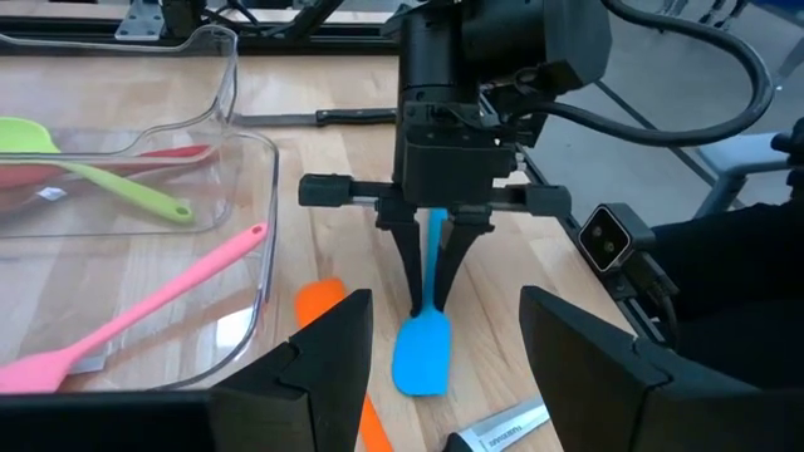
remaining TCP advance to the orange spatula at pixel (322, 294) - 7.0 inches
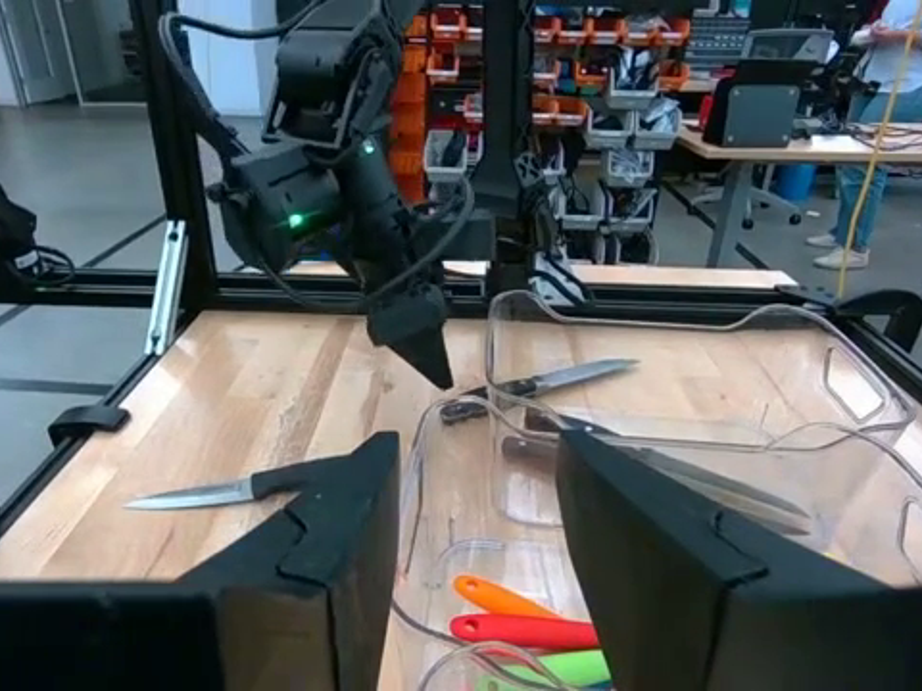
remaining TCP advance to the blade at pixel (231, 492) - 11.5 inches
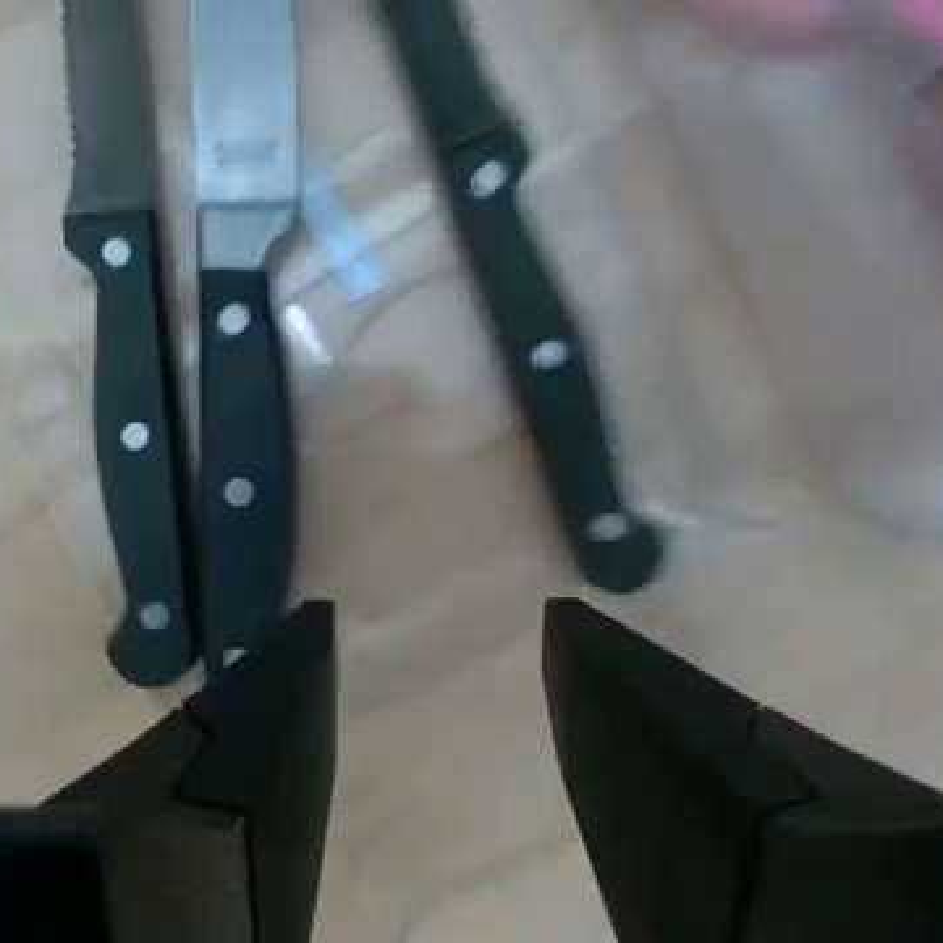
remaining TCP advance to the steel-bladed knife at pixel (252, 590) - 2.6 inches
